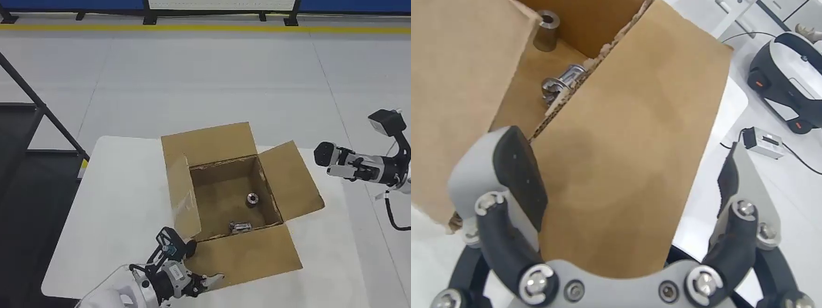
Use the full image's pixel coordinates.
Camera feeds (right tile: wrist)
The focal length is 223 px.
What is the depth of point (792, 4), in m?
2.216
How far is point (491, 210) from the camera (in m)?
0.075
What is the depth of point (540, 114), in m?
0.326
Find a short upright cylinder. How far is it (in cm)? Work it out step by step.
Pixel: (548, 29)
Edges: (543, 51), (550, 11)
Span in pixels = √((550 - 543)² + (51 - 11)²) = 41 px
Real span ≈ 6.2 cm
Depth = focal length · real span / span in pixels = 223 · 6.2 / 41 = 33.7 cm
